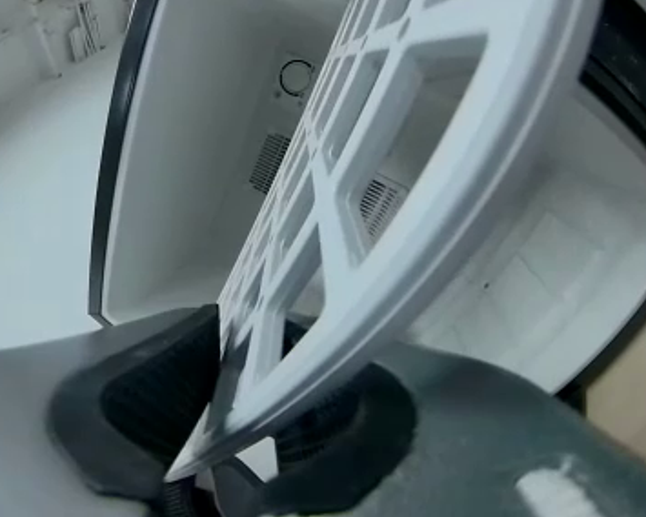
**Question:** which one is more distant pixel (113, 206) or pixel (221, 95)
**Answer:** pixel (221, 95)

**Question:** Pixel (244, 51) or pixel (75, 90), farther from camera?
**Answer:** pixel (75, 90)

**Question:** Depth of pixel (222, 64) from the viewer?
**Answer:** approximately 185 mm

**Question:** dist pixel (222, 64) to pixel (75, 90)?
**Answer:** approximately 1725 mm

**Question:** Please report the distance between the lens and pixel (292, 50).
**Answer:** approximately 260 mm

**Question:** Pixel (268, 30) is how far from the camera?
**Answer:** approximately 215 mm

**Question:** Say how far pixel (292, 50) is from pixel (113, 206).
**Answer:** approximately 262 mm

